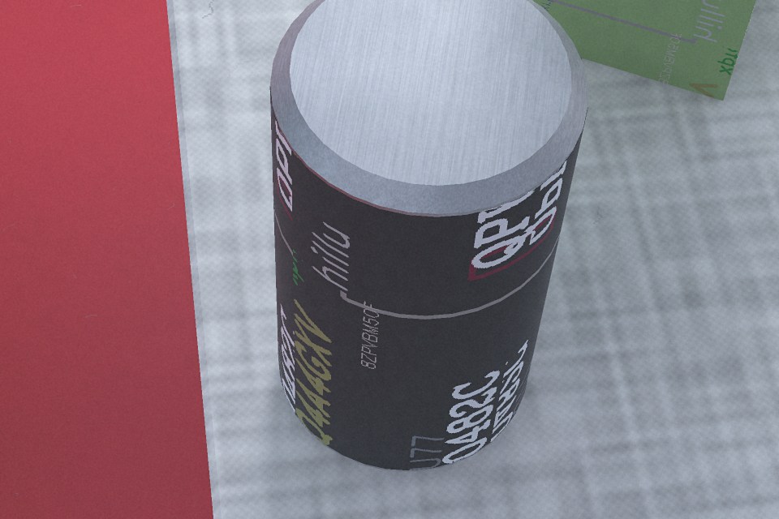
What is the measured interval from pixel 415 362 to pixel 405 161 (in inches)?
2.50

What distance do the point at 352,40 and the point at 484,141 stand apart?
0.04 metres

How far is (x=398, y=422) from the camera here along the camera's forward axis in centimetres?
40.1

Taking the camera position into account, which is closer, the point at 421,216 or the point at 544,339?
the point at 421,216

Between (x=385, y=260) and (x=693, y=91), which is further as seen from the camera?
(x=693, y=91)

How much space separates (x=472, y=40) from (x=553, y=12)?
0.498ft

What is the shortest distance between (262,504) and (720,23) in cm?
18.8

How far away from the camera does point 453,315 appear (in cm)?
36.1

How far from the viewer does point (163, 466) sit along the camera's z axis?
1.21 m

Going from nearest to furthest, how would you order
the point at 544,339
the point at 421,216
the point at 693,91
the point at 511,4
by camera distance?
the point at 421,216, the point at 511,4, the point at 544,339, the point at 693,91

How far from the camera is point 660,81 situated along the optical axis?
501 mm

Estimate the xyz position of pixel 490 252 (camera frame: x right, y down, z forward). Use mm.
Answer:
(21, -1, 344)

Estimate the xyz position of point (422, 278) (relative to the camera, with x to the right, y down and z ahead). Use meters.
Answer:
(0.007, 0.004, 0.348)

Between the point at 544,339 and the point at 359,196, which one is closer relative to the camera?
the point at 359,196

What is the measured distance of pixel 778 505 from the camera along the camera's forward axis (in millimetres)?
426

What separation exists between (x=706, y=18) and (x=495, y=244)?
162mm

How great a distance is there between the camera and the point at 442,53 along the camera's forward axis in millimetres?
346

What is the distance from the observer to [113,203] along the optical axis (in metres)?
1.33

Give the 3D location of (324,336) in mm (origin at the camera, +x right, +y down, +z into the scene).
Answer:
(-15, 18, 381)

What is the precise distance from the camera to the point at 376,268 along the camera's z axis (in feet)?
1.14

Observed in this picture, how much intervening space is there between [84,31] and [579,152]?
1.01 m

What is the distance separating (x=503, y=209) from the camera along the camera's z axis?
333 millimetres

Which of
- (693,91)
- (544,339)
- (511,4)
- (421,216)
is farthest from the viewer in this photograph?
(693,91)
